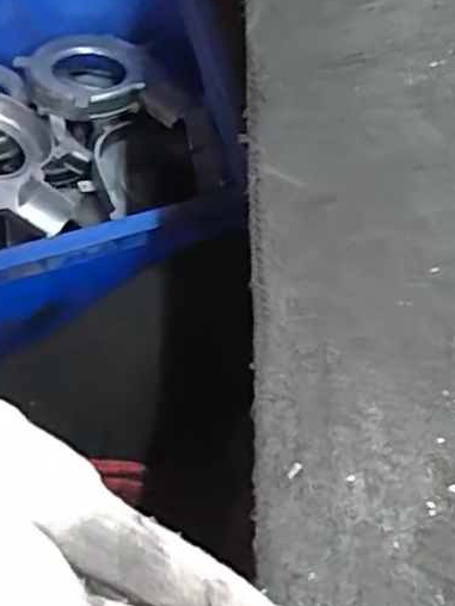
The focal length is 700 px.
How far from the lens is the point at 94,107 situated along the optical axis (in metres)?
0.791

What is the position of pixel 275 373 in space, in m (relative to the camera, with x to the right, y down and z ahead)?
(0.025, 0.034, 0.355)

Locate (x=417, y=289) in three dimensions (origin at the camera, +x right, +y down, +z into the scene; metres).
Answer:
(0.100, -0.007, 0.363)

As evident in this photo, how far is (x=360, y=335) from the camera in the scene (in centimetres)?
35.8

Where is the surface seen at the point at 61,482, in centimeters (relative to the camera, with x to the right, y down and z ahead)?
(-6.2, 6.7, 29.2)

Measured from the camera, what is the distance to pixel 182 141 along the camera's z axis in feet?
2.768

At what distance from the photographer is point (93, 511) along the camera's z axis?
0.280 meters

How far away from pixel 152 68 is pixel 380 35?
17.84 inches

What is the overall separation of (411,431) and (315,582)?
7.8cm

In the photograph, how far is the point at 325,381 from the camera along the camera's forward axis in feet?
1.153

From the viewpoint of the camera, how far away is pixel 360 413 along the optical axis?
1.133 feet

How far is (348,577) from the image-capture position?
323 mm

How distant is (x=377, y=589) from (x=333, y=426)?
71mm

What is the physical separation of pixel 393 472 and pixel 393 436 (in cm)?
1.7

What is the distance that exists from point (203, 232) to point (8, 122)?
0.356m

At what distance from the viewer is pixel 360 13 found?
0.432 meters

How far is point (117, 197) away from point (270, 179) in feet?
1.465

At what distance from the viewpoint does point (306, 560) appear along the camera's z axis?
1.074 ft
